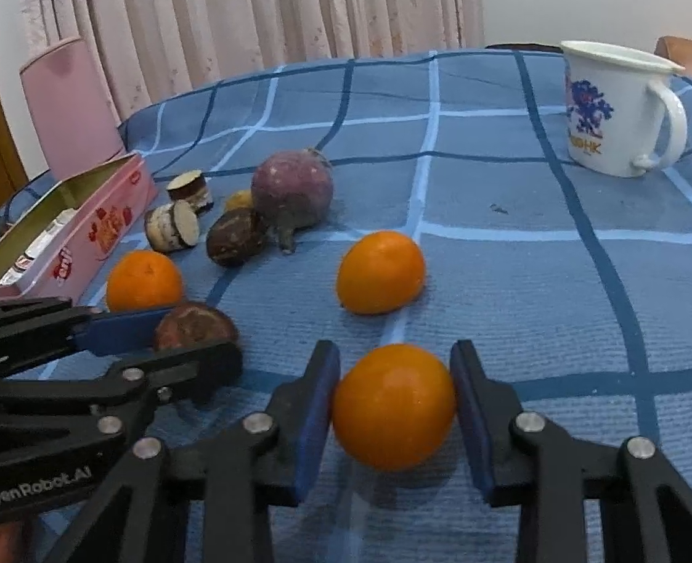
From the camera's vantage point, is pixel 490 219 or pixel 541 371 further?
pixel 490 219

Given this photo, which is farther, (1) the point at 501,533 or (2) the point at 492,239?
(2) the point at 492,239

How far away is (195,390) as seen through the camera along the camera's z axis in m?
0.12

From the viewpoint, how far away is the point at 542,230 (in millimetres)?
191

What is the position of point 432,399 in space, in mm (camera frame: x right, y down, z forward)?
(22, 32, 95)

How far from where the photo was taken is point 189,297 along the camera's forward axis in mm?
206

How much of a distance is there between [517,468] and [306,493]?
1.74 inches

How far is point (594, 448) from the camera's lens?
64 millimetres

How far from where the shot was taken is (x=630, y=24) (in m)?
1.34

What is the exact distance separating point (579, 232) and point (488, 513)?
16.3cm

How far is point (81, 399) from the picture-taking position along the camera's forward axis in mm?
86

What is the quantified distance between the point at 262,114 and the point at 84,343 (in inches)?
15.01

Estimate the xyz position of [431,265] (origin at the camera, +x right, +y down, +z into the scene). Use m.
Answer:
(0.042, -0.008, 0.184)

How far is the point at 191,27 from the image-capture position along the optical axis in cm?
98.5

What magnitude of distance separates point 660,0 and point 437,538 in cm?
258.5

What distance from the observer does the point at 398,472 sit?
11.1 cm

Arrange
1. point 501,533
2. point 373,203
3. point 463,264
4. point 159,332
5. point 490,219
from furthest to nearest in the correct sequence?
point 373,203 → point 490,219 → point 463,264 → point 159,332 → point 501,533

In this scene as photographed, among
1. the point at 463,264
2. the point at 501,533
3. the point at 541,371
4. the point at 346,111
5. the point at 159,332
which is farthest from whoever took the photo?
the point at 346,111

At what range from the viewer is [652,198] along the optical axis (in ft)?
0.63

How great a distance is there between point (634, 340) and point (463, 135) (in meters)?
0.24

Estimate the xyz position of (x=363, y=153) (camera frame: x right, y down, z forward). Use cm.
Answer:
(1.3, -10.9, 30.9)

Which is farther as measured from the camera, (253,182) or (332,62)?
(332,62)

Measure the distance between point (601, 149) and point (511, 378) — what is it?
204mm
